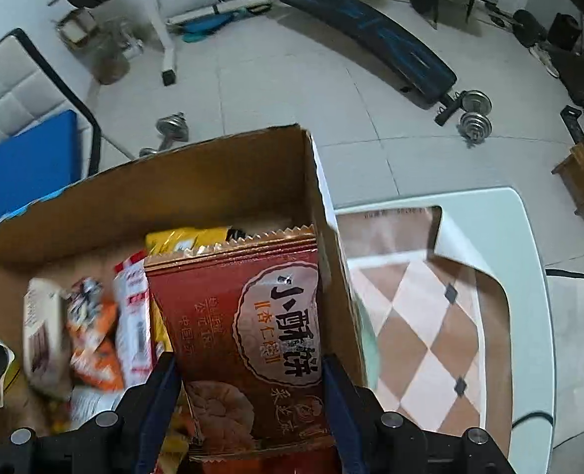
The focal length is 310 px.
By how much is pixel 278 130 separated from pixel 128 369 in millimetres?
210

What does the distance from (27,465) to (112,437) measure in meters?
0.03

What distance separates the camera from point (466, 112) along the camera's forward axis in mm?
1079

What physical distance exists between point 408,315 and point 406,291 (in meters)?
0.02

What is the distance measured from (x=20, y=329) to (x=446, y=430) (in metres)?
0.44

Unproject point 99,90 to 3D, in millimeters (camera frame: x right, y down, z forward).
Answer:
(-1045, -894, 1367)

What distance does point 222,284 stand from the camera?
0.309ft

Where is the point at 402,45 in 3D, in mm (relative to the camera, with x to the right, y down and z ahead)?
(515, -861, 1110)

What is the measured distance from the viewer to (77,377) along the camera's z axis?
207 millimetres

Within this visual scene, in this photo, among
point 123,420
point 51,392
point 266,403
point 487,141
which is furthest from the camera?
point 487,141

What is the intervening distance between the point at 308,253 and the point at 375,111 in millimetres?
1252

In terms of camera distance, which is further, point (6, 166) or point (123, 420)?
point (6, 166)

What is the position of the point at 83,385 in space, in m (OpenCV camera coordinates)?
(-0.180, 0.126, 0.199)

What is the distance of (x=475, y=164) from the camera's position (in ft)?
3.55

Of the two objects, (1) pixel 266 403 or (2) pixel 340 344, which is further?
(2) pixel 340 344

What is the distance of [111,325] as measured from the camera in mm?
212

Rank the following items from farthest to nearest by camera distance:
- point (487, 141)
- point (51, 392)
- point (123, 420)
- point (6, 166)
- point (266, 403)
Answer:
point (487, 141) > point (6, 166) > point (51, 392) > point (266, 403) > point (123, 420)

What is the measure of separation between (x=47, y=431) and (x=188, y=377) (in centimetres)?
24.4

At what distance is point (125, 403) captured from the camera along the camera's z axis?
0.07 meters

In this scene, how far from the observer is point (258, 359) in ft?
0.32

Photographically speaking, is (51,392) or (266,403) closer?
(266,403)

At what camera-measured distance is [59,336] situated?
208 millimetres

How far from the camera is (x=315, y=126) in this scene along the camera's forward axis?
1.16 m
